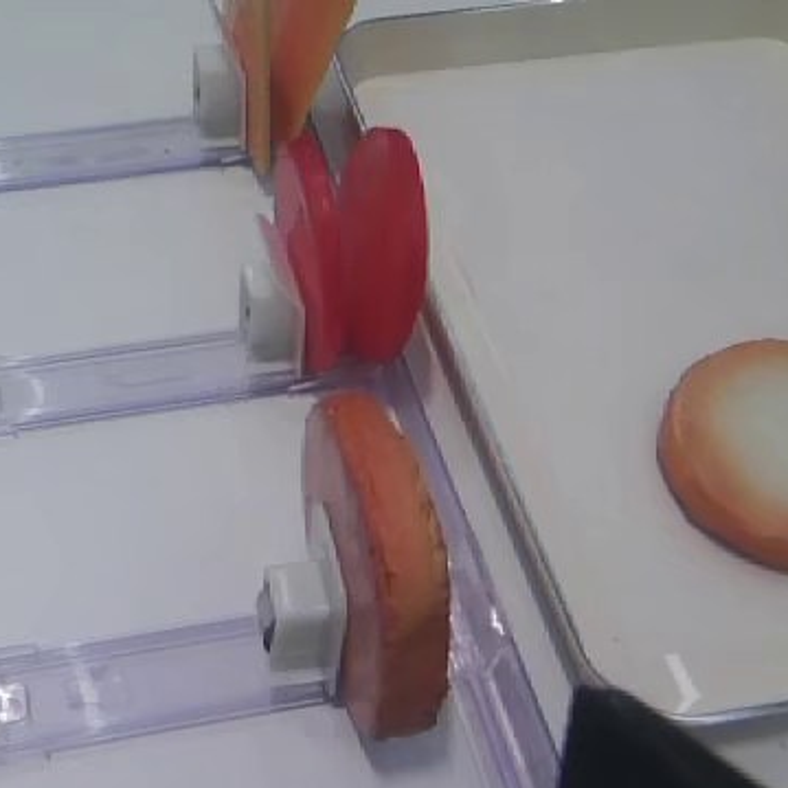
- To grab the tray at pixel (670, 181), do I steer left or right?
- Right
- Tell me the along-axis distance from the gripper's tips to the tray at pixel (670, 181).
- 38.9 cm
